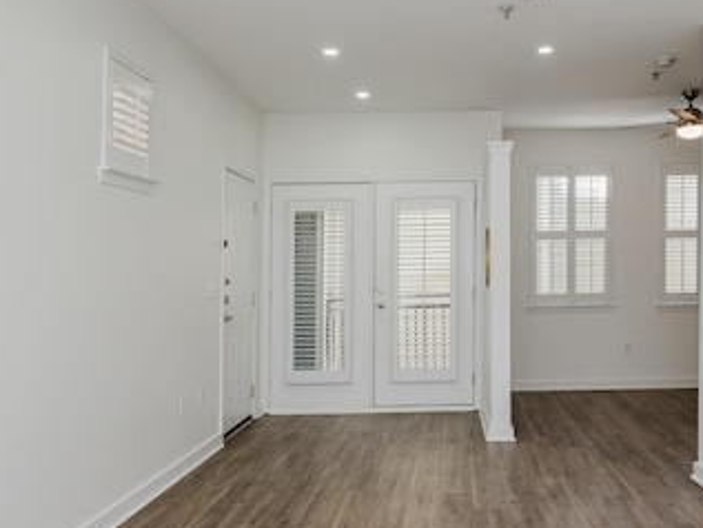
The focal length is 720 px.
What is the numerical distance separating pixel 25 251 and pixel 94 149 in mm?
726

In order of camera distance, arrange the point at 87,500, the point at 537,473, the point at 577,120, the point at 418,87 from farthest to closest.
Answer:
the point at 577,120 → the point at 418,87 → the point at 537,473 → the point at 87,500

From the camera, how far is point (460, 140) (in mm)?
6404

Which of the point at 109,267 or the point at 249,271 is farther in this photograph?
the point at 249,271

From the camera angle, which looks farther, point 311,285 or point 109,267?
point 311,285

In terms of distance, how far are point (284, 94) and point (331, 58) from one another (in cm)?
109

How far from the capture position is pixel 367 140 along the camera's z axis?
651 cm

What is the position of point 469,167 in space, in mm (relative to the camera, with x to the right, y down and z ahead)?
(1059, -856, 6379)

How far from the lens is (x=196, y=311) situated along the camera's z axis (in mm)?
4904

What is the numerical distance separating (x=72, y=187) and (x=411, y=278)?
139 inches

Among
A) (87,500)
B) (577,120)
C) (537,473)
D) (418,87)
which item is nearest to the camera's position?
(87,500)

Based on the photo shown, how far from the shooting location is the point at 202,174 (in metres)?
5.06

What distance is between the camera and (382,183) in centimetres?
646

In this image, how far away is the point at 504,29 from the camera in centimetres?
425

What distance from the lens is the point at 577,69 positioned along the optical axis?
16.8 ft

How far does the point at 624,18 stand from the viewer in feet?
13.2

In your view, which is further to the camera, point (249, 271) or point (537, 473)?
point (249, 271)

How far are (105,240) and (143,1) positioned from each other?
136cm

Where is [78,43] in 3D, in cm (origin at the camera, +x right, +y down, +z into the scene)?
(-120, -99, 349)

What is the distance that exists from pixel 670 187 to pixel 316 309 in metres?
4.02

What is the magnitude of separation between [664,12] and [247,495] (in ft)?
11.8

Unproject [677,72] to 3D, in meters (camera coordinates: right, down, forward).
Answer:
(2.40, -1.41, 5.09)

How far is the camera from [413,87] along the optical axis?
5.62 m
